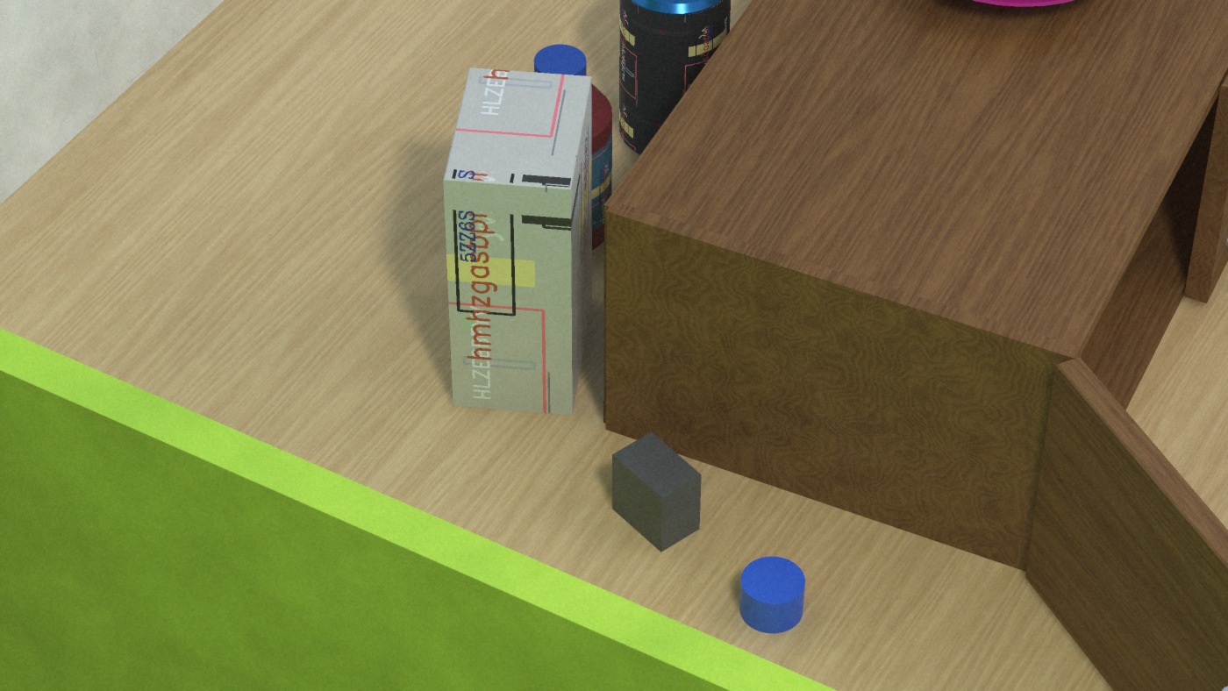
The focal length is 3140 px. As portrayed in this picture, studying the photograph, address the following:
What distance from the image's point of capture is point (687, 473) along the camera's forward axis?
1.676 m

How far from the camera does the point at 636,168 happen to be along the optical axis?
1.673 m

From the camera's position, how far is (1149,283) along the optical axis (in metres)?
1.836

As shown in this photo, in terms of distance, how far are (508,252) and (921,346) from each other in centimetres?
23.3

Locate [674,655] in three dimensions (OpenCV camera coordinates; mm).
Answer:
(23, 116, 1176)

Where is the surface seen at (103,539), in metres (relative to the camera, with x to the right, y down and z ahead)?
(-0.215, 0.082, 1.326)

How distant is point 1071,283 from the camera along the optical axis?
1.609m

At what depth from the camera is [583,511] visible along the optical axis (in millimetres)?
1714

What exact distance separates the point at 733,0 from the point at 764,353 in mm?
444

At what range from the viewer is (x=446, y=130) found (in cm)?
194.8

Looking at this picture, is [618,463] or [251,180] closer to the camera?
[618,463]

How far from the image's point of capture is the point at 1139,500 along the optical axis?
1528 mm

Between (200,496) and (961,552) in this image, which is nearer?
(200,496)

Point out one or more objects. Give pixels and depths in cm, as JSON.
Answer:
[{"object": "cylinder", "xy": [772, 594], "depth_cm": 163.9}]

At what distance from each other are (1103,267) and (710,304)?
20.6 cm

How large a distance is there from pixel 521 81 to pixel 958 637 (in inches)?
15.05

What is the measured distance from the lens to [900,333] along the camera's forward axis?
5.284 ft

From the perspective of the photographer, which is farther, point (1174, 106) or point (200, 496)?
point (1174, 106)
